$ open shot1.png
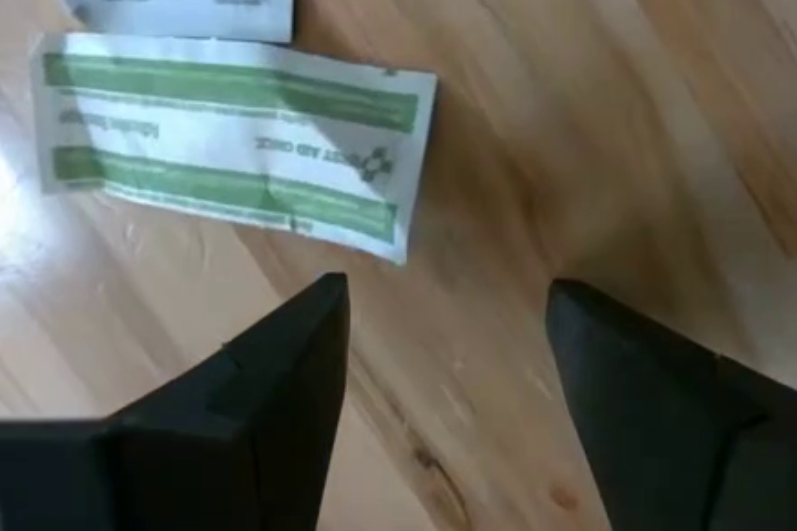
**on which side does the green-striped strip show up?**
left

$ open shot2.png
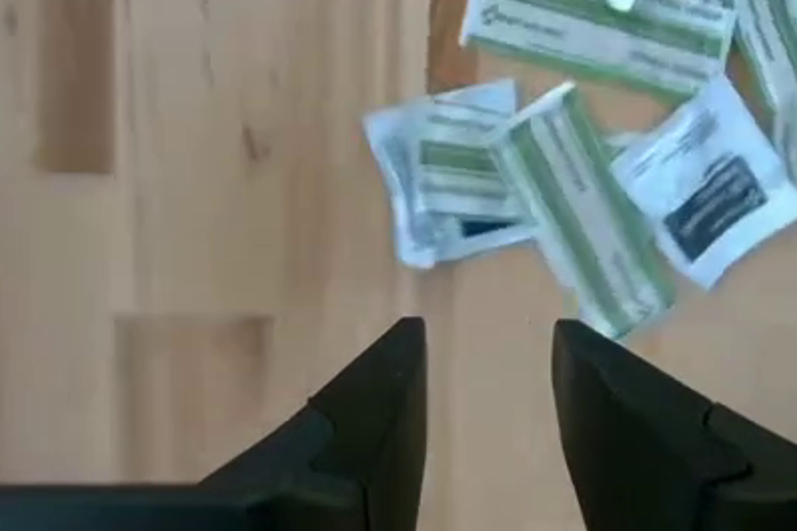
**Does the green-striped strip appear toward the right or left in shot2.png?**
right

